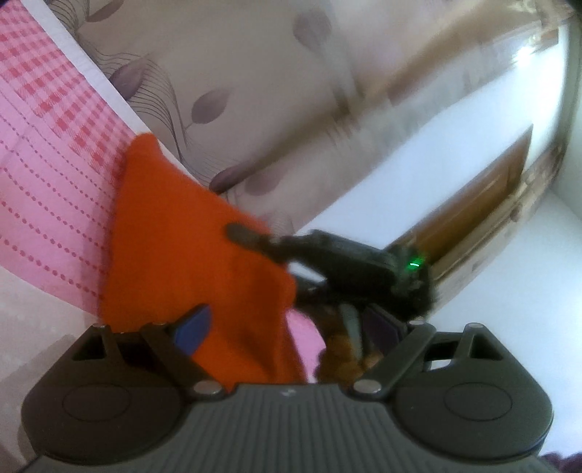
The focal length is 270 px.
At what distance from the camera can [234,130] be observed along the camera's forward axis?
18.87 inches

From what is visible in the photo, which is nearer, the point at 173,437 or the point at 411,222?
the point at 173,437

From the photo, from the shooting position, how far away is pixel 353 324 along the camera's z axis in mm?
228

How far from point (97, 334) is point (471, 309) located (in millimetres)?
1671

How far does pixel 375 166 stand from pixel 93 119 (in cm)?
65.4

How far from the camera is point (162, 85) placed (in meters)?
0.36

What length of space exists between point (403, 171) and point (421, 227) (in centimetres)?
34.1

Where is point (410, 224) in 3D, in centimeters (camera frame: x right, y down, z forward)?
(47.7, -8.2, 100.4)

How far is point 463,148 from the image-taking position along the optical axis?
837 millimetres

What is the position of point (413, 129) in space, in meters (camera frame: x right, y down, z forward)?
(0.349, -0.326, 0.662)

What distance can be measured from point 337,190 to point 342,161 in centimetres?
9.0

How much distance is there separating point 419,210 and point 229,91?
0.84 metres

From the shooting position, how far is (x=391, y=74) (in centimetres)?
51.2

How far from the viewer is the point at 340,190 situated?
0.70 metres

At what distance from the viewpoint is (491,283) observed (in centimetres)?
126.9

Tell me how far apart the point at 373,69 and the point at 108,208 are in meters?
0.58

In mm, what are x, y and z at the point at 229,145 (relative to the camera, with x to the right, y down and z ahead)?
(-117, -195, 496)

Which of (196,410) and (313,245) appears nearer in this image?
(196,410)

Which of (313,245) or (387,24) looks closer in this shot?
(313,245)

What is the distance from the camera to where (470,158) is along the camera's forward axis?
0.89 metres

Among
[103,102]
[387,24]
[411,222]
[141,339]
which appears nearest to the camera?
[141,339]

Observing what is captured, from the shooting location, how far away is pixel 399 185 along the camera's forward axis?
2.708 ft

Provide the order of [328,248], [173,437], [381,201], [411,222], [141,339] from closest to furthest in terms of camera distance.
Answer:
[173,437] < [141,339] < [328,248] < [381,201] < [411,222]
